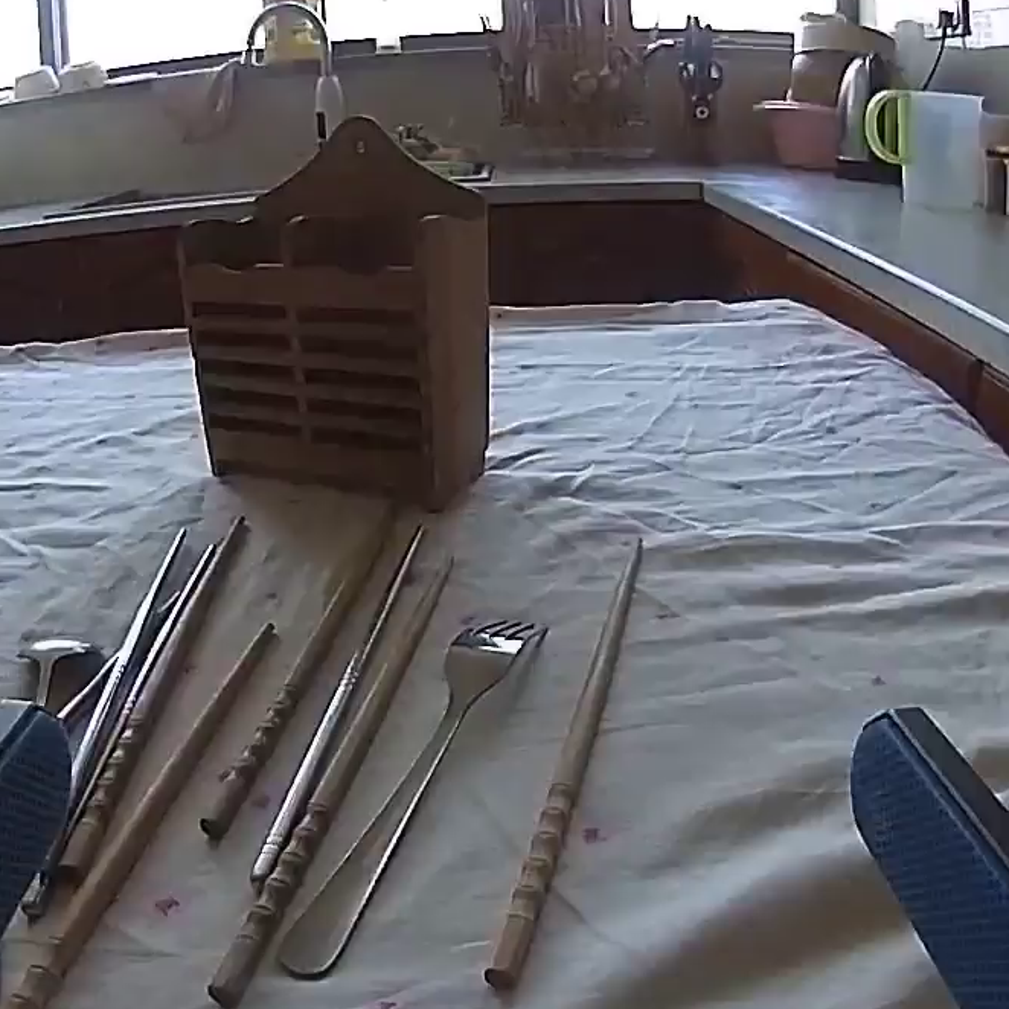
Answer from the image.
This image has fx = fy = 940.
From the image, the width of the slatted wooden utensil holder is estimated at 0.16m.
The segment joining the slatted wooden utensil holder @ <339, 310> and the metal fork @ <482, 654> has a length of 0.19m.
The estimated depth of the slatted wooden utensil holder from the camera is 0.43m.
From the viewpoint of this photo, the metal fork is 0.32m away.
